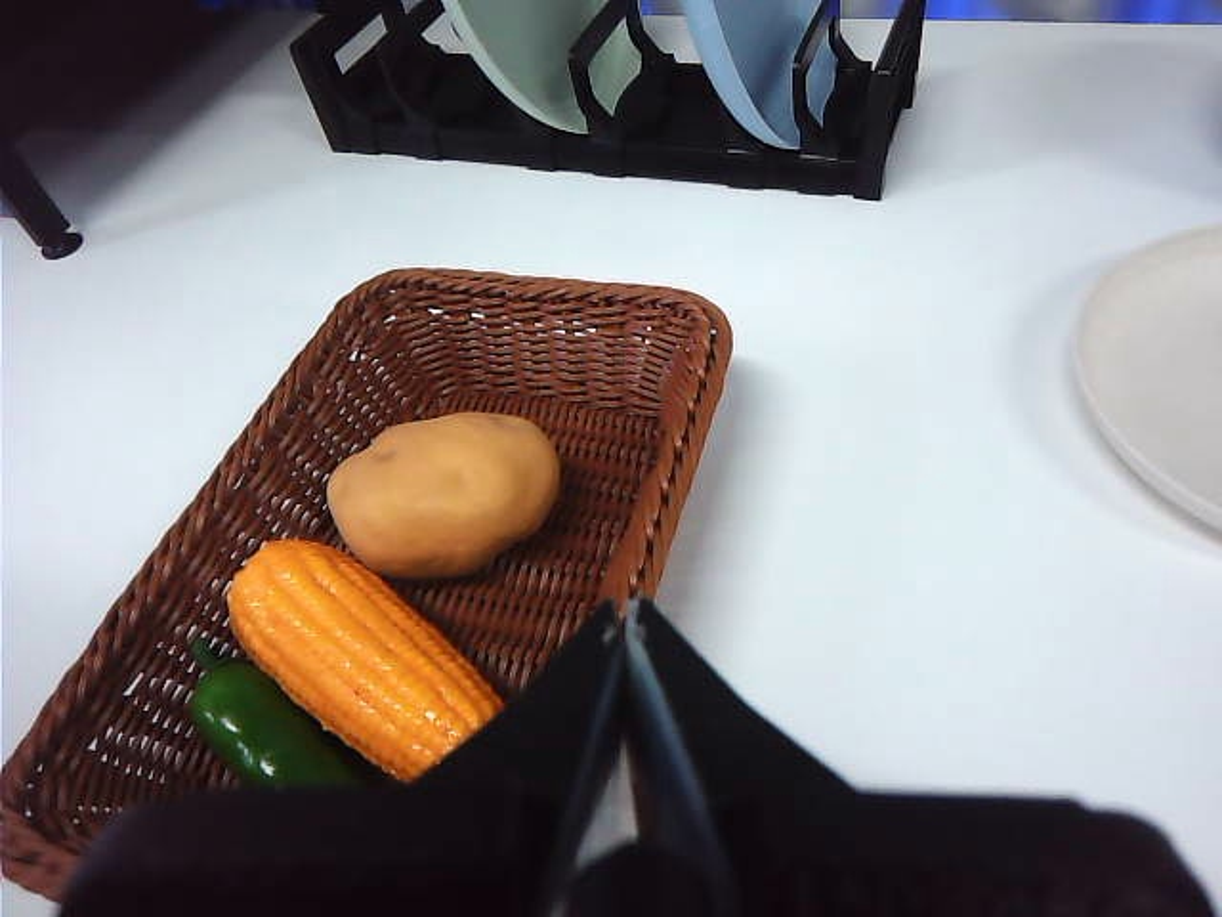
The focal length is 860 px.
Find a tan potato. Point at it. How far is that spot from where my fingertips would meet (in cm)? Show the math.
Where the fingertips would meet: at (625, 622), depth ≈ 13.4 cm
Tan potato: at (443, 491), depth ≈ 32.8 cm
Forward = object depth − fingertip depth = 32.8 − 13.4 = 19.4 cm
Right of the fingertips ≈ -6.9 cm
Down from the fingertips ≈ -1.2 cm
Distance = √(forward² + right² + down²) = √(19.4² + (-6.9)² + (-1.2)²) = 20.6 cm
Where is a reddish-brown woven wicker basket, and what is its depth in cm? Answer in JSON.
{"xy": [617, 367], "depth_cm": 41.2}
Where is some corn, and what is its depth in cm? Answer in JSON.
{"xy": [350, 650], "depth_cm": 30.1}
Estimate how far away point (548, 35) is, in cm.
57.5
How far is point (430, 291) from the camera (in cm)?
42.5
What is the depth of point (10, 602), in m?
0.406
